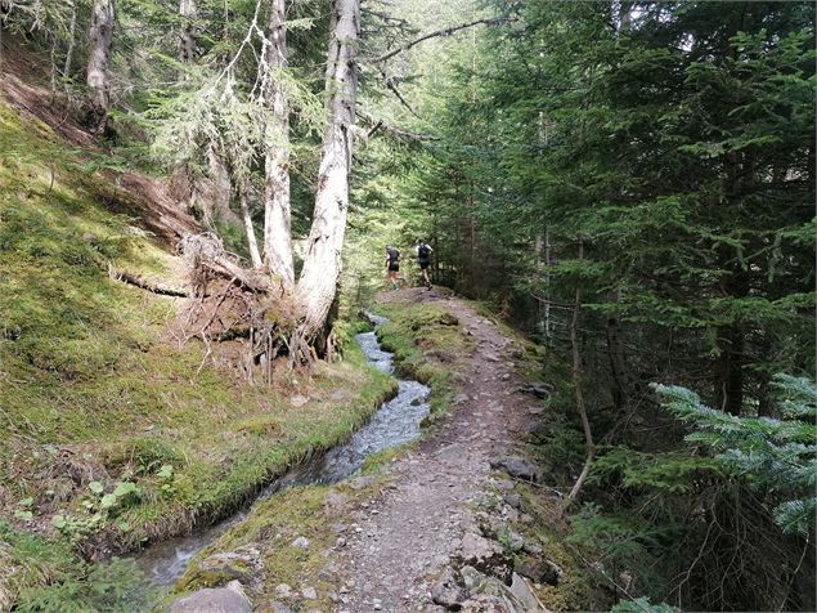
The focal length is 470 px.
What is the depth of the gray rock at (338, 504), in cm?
544.9
